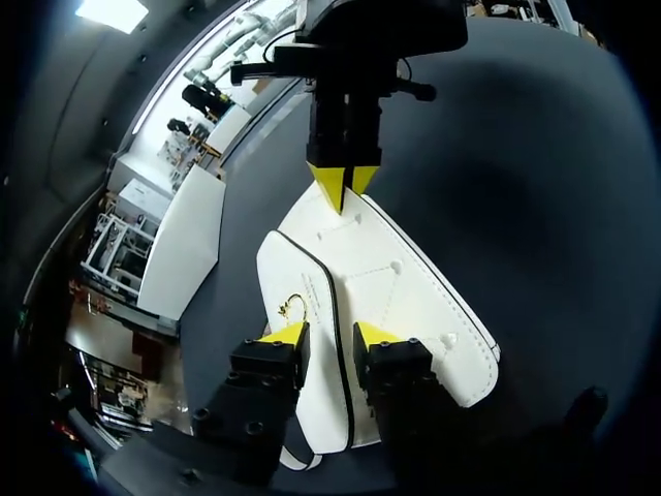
In this image, the depth of the bag at column 403, row 300 is roughly 4.3 inches.
Between the spot at column 405, row 110 and the spot at column 270, row 171, the greater distance from the camera belongs to the spot at column 270, row 171.
Measured from the camera, the spot at column 197, row 206 is 19.7 inches away.
From where the picture was taken, the spot at column 464, row 219 is about 6.3 inches away.
The distance from the camera to the spot at column 144, row 210 exceeds that to the spot at column 188, row 345 by 109.2 inches.
The spot at column 301, row 156 sits 15.7 inches from the camera.
